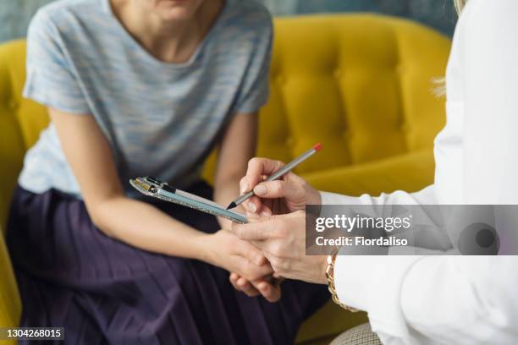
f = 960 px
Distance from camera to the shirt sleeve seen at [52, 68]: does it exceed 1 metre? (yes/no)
yes

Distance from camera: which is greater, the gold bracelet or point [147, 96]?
point [147, 96]

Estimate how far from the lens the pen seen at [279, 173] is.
roughly 1.35 metres

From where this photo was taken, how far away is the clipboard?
roughly 1.29 metres

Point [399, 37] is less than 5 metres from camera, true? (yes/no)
yes

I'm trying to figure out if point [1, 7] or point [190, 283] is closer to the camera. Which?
point [190, 283]

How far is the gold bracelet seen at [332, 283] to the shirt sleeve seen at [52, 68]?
roughly 0.62 metres

